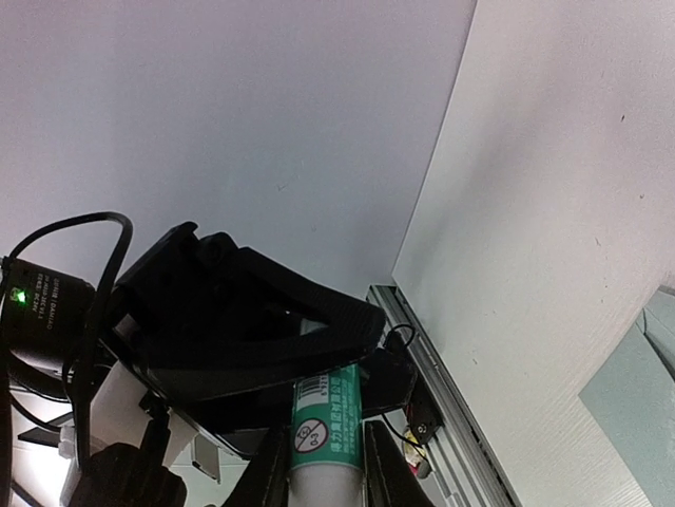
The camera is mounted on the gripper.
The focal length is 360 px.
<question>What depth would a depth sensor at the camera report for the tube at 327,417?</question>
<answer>Approximately 8.4 centimetres.</answer>
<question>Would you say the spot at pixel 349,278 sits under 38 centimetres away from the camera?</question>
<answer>Nope</answer>
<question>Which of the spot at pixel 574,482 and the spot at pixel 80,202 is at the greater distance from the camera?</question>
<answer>My answer is the spot at pixel 80,202.</answer>
